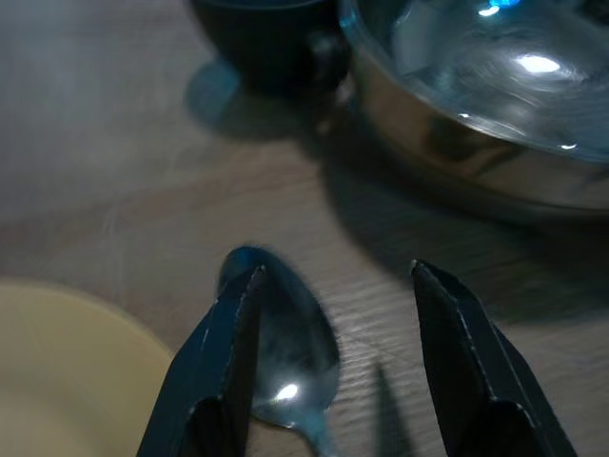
- what is distance of the spoon to the camera
Roughly is fine. Write "not visible" for anything that's not in the picture.
- 13 cm
